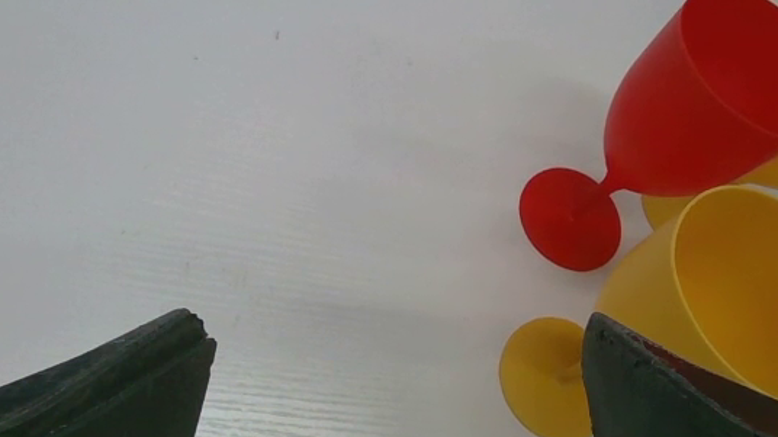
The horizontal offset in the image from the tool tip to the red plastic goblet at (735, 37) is 159 millimeters to the right.
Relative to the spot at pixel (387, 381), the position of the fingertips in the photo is higher.
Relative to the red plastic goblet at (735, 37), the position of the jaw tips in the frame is lower.
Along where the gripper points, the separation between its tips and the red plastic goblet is 192 millimeters.
